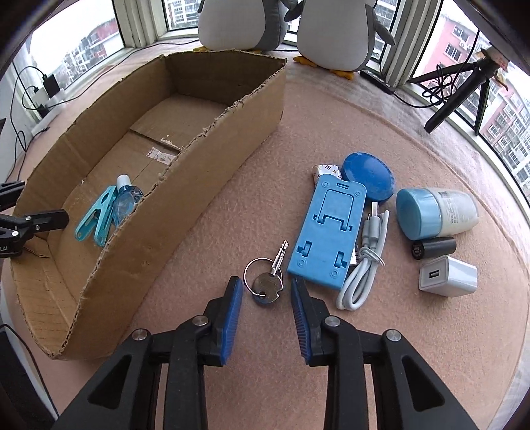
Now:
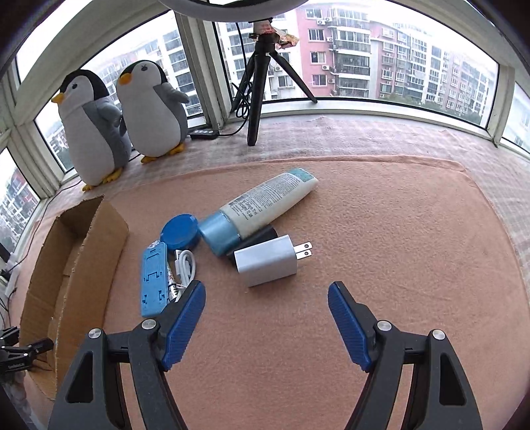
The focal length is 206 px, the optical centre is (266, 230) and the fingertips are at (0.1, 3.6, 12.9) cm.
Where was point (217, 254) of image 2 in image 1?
[411, 235]
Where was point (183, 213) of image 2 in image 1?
[378, 158]
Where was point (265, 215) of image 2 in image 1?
[456, 228]
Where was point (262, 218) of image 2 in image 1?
[453, 229]
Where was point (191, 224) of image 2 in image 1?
[388, 179]
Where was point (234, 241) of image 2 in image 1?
[432, 235]
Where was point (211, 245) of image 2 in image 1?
[414, 224]
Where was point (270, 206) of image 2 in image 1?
[461, 222]
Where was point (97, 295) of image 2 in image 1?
[206, 189]
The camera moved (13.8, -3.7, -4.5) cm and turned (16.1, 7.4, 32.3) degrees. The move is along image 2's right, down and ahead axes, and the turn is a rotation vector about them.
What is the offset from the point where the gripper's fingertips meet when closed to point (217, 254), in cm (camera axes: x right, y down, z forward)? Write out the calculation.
In image 1: (411, 235)
Lens distortion: too large to triangulate
Depth by eye: about 18.6 cm
Right of the camera = (x - centre x) * depth / focal length = (217 - 266) * 18.6 / 206 = -4.4 cm
Down from the camera = (y - centre y) * depth / focal length = (254 - 230) * 18.6 / 206 = 2.2 cm
Offset = (right, down, depth) - fingertips = (-4.4, 2.2, 18.6) - (0.1, 3.6, 12.9) = (-4.5, -1.4, 5.7) cm
Between the fingers? no
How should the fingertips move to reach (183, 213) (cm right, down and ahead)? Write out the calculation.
In image 1: (378, 158)
Lens distortion: too large to triangulate
Depth by eye: about 22.8 cm
Right of the camera: about -9.7 cm
Down from the camera: about -1.9 cm
Offset = (right, down, depth) - fingertips = (-9.7, -1.9, 22.8) - (0.1, 3.6, 12.9) = (-9.8, -5.5, 9.9) cm
Between the fingers? no
